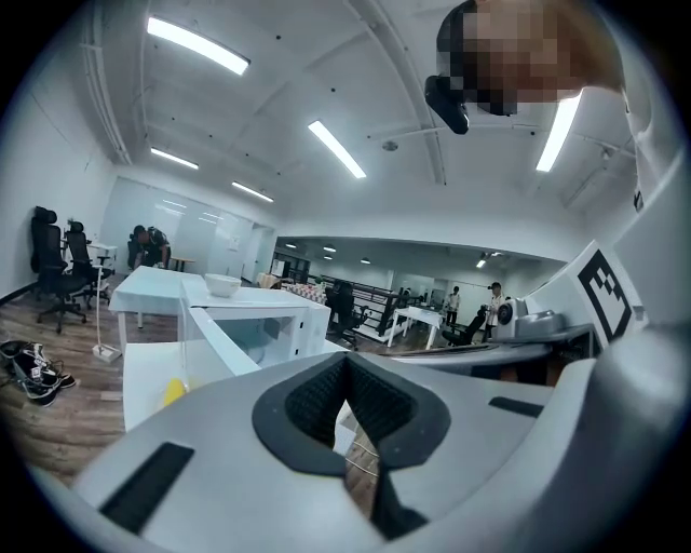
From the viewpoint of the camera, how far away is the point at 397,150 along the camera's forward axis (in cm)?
246.6

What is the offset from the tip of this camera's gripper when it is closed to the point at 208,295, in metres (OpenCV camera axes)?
(-0.362, 0.006, 0.239)

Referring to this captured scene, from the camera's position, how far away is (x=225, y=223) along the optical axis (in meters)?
4.14

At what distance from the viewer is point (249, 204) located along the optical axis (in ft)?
15.34

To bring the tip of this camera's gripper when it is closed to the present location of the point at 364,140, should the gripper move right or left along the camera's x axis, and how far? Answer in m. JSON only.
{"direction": "right", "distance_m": 0.337}

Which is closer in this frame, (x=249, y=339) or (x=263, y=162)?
(x=249, y=339)

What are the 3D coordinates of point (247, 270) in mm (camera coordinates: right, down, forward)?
(-3365, -67, 5147)

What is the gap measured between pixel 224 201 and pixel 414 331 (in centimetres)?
665.1

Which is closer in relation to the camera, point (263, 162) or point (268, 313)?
point (268, 313)

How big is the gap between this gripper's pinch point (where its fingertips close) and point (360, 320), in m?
2.63

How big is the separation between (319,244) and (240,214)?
2.81 m

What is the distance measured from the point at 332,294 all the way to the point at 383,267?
2811mm

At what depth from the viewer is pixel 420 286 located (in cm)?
446.1

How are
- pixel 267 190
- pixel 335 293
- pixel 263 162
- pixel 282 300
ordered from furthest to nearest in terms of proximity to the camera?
pixel 267 190
pixel 263 162
pixel 335 293
pixel 282 300

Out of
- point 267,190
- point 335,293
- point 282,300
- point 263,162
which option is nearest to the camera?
point 282,300

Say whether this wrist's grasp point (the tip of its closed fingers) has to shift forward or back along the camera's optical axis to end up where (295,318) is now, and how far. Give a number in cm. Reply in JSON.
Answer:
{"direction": "forward", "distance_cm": 40.0}

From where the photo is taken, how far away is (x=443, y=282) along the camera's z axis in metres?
4.30

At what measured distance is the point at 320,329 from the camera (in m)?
0.56

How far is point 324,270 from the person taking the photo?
569.9 centimetres

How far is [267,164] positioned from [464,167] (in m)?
4.72

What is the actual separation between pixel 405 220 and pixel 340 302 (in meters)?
2.19

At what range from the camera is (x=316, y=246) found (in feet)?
18.88

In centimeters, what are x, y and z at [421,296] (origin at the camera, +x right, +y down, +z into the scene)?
(220.4, 69.3, 442.4)

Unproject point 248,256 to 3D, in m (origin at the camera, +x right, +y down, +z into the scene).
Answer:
(-3.308, -0.550, 5.115)

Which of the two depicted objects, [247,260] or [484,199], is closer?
[484,199]

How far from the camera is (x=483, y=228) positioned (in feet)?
7.81

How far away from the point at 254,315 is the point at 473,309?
5379mm
